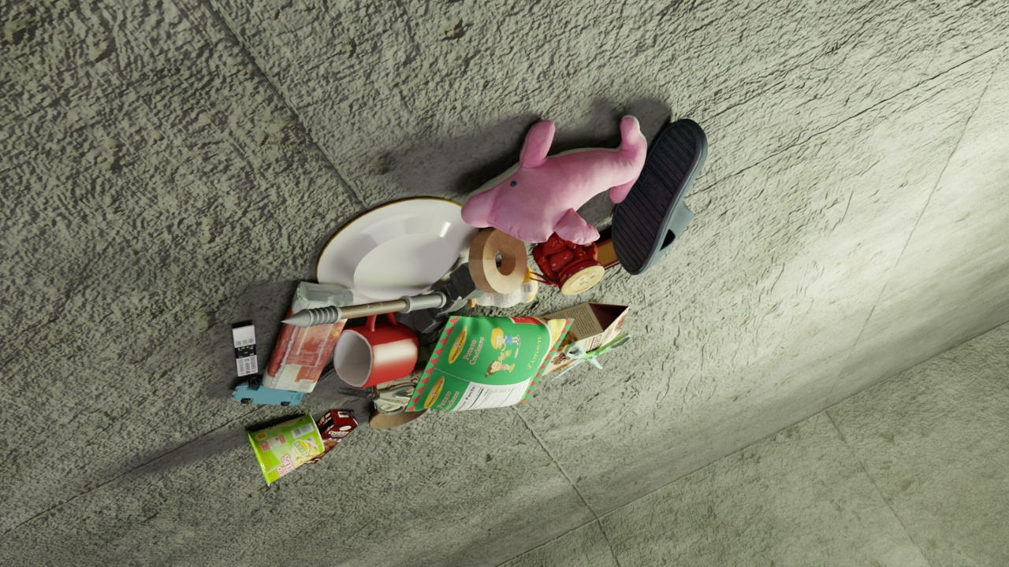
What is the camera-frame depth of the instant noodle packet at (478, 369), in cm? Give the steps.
Opposite edges: (406, 410), (571, 320)
Real span parallel to the image plane ~ 30.6 cm
Span in the image = sqrt((571 - 406)**2 + (410 - 320)**2) = 188 px
Focal length ~ 720 px
Distance = focal length * real span / span in the image = 720 * 30.6 / 188 = 117.2 cm
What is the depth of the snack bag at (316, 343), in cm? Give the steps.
Opposite edges: (329, 283), (288, 390)
Real span parallel to the image plane ~ 16.2 cm
Span in the image = sqrt((329 - 288)**2 + (390 - 283)**2) = 115 px
Distance = focal length * real span / span in the image = 720 * 16.2 / 115 = 101.4 cm
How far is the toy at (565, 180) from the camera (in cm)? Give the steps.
Opposite edges: (628, 116), (518, 240)
Real span parallel to the image plane ~ 21.1 cm
Span in the image = sqrt((628 - 518)**2 + (240 - 116)**2) = 166 px
Distance = focal length * real span / span in the image = 720 * 21.1 / 166 = 91.5 cm
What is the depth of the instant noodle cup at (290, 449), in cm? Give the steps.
Opposite edges: (256, 459), (319, 433)
Real span parallel to the image plane ~ 11.6 cm
Span in the image = sqrt((319 - 256)**2 + (459 - 433)**2) = 68 px
Distance = focal length * real span / span in the image = 720 * 11.6 / 68 = 122.8 cm
